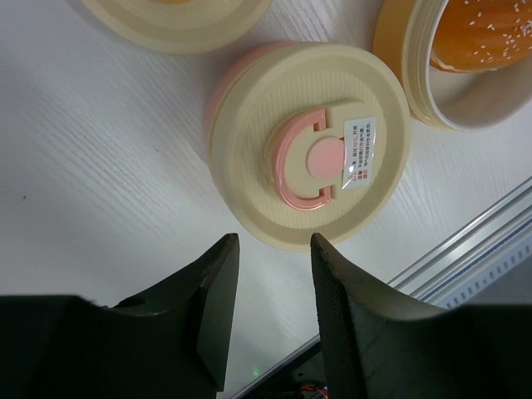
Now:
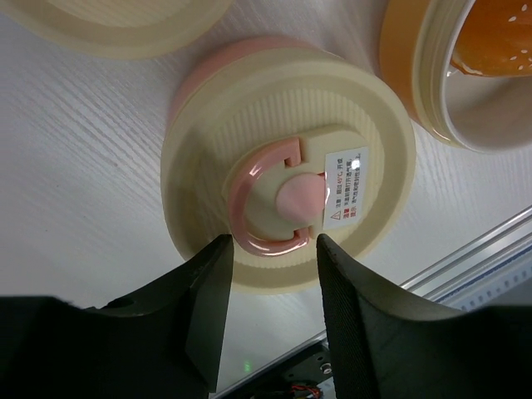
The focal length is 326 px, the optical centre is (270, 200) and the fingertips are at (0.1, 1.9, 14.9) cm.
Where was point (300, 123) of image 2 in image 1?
[323, 97]
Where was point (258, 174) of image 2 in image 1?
[292, 136]
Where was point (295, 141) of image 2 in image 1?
[321, 109]
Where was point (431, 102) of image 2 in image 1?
[419, 88]
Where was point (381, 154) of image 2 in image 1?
[384, 126]
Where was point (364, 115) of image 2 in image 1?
[370, 93]
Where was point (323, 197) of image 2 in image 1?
[343, 159]
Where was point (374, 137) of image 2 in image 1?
[378, 111]
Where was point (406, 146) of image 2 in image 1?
[404, 122]
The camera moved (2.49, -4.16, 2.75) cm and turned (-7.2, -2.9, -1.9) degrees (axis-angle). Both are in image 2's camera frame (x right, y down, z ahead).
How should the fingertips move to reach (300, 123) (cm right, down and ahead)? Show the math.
In image 1: (323, 97)
Lens distortion: small
Corrected for the turn = (323, 97) rotated by (7.2, 2.9, 1.9) degrees = (348, 51)
Parallax in y = 51 - 123 = -72 px
Pixels from centre = 51 - 200 = -149 px
Depth = (focal length * move down - pixels from centre * move ahead) / parallax = (326 * (-4.16) - (-149) * 2.75) / (-72) = (-1356.16 - (-409.75)) / (-72) = -946.41 / (-72) = 13.1 cm
Right of the camera = (x - centre x) * depth / focal length = (300 - 270) * 13.1 / 326 = 1.2 cm
Down from the camera = (y - centre y) * depth / focal length = (123 - 200) * 13.1 / 326 = -3.1 cm
Offset = (right, down, depth) - fingertips = (1.2, -3.1, 13.1) - (0.1, 1.9, 14.9) = (1.1, -5.0, -1.8) cm
Would closing now pinch that exact spot? no
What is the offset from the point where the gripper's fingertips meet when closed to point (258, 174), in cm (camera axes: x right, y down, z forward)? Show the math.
In image 1: (292, 136)
Lens distortion: small
Corrected for the turn = (292, 136) rotated by (7.2, 2.9, 1.9) degrees = (313, 93)
Parallax in y = 93 - 174 = -81 px
Pixels from centre = 93 - 200 = -107 px
Depth = (focal length * move down - pixels from centre * move ahead) / parallax = (326 * (-4.16) - (-107) * 2.75) / (-81) = (-1356.16 - (-294.25)) / (-81) = -1061.91 / (-81) = 13.1 cm
Right of the camera = (x - centre x) * depth / focal length = (258 - 270) * 13.1 / 326 = -0.5 cm
Down from the camera = (y - centre y) * depth / focal length = (174 - 200) * 13.1 / 326 = -1.0 cm
Offset = (right, down, depth) - fingertips = (-0.5, -1.0, 13.1) - (0.1, 1.9, 14.9) = (-0.6, -2.9, -1.8) cm
Would closing now pinch that exact spot? no
